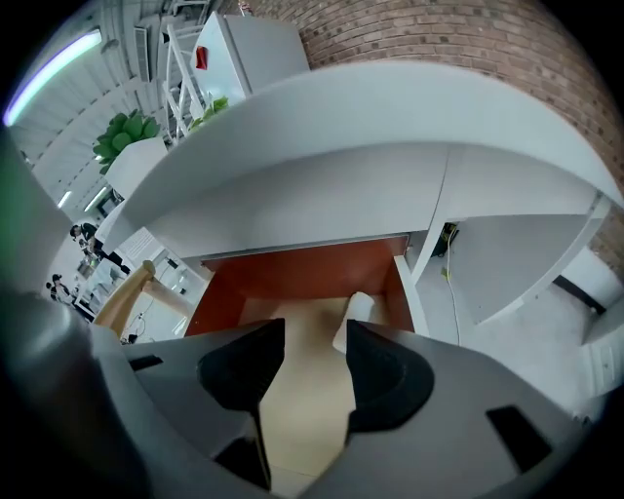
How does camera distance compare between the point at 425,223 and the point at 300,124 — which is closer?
the point at 300,124

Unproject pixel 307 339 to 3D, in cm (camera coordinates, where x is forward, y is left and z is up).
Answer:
(20.7, 0.9, -14.2)

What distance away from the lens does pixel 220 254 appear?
0.634ft

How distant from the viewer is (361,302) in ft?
0.69

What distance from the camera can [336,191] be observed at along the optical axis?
88 mm

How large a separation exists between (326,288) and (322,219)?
14.6 centimetres

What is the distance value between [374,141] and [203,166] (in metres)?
0.11

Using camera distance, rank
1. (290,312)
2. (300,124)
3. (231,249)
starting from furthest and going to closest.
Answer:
(290,312)
(231,249)
(300,124)

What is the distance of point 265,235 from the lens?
0.12 meters

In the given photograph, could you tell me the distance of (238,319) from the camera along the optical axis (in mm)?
254

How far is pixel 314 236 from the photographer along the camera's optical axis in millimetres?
118

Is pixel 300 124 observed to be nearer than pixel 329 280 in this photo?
Yes

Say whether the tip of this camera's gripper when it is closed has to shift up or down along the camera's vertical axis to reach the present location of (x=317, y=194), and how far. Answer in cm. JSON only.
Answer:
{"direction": "up", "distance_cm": 8.8}

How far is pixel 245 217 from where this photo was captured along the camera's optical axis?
0.357 feet

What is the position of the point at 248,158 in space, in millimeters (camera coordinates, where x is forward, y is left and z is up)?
(75, 39, 53)

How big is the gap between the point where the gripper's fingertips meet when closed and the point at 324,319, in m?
0.14

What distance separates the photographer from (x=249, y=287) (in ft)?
0.80

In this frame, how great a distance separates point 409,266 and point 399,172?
0.12m

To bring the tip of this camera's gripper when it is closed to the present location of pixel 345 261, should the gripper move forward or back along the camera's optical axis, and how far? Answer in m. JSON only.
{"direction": "forward", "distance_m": 0.066}

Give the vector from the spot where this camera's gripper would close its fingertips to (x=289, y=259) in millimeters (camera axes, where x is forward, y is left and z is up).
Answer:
(72, 23, 39)

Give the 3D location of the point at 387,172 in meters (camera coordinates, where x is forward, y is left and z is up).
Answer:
(0.075, -0.043, 0.045)

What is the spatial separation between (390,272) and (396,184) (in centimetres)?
12.9

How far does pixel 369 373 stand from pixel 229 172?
0.478ft

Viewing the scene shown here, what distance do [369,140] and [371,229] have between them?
62 millimetres

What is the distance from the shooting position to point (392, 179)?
7.7cm

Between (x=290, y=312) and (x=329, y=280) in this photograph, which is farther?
(x=290, y=312)

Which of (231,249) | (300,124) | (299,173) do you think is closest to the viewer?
(300,124)
